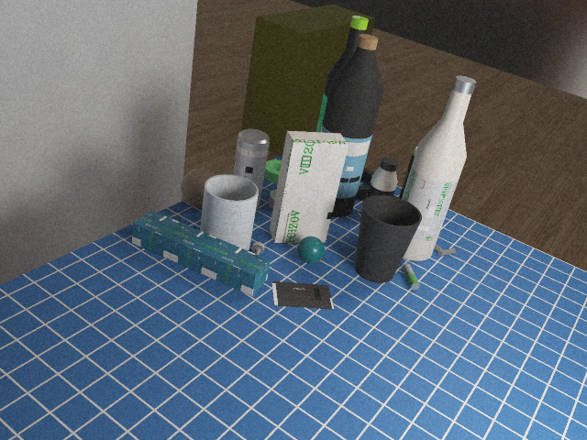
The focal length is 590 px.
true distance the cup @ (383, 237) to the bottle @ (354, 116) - 0.22 metres
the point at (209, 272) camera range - 0.85 metres
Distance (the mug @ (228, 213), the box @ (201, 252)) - 0.07 metres
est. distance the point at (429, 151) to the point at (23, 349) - 0.61 metres
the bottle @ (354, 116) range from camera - 0.96 metres
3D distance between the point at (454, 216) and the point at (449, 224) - 0.03 metres
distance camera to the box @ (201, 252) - 0.85 metres
